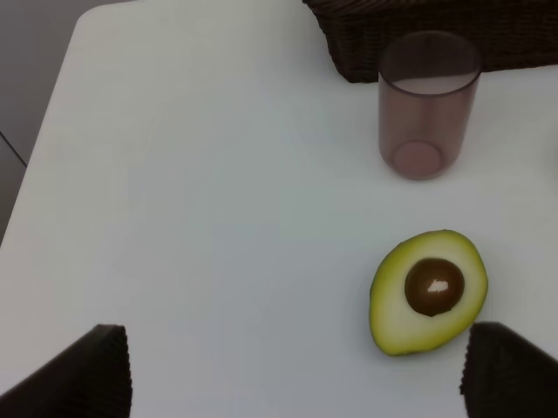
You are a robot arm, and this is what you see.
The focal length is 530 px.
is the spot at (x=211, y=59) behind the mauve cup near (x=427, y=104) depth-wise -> yep
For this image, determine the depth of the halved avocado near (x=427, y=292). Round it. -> 29 centimeters
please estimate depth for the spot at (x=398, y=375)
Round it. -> 31 centimeters
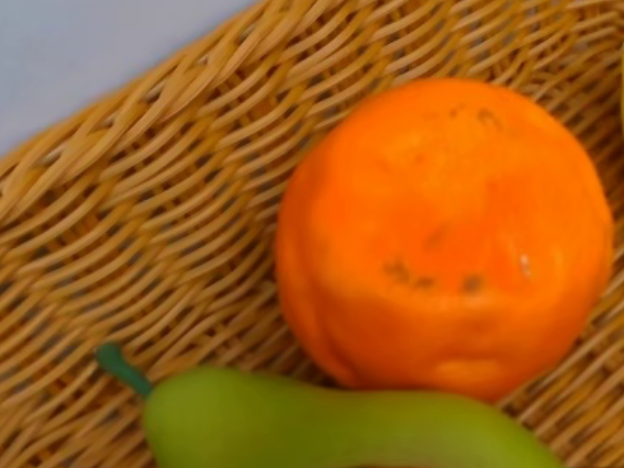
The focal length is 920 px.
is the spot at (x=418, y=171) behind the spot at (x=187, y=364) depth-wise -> nope
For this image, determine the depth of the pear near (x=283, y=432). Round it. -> 16 centimeters
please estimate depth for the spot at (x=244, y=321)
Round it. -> 22 centimeters
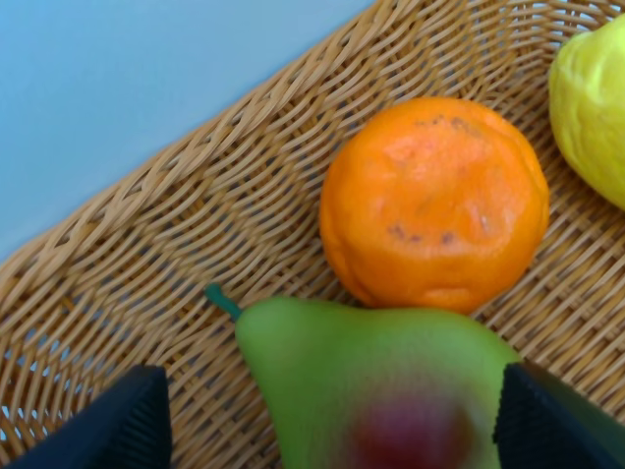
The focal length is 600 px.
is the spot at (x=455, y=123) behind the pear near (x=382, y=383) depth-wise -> yep
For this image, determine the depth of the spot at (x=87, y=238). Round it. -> 17 centimeters
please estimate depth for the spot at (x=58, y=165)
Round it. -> 17 centimeters
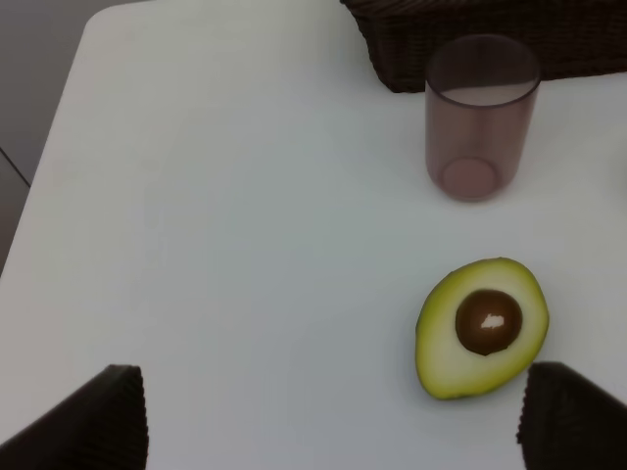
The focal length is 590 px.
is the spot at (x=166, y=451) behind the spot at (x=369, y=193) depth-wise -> nope
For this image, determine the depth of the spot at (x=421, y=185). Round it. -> 40 centimeters
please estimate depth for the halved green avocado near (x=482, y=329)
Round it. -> 29 centimeters
